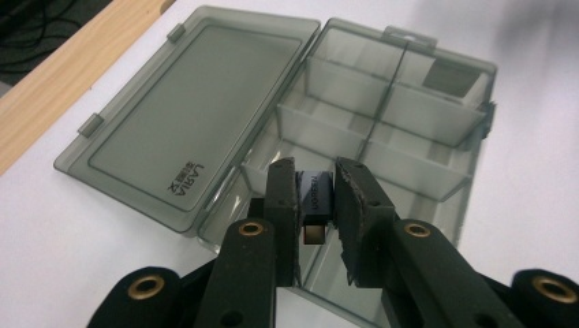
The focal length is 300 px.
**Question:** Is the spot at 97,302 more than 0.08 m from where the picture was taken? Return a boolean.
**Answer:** True

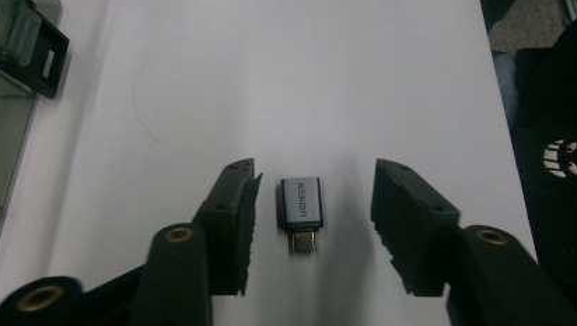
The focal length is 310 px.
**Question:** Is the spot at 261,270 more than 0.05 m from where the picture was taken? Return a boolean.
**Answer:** True

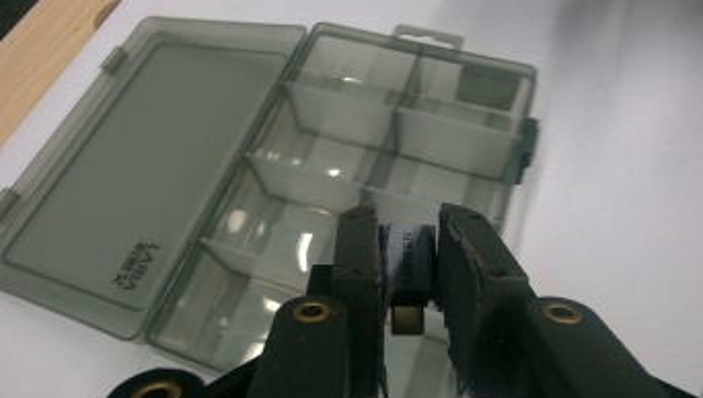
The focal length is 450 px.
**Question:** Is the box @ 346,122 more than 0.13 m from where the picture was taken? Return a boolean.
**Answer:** True

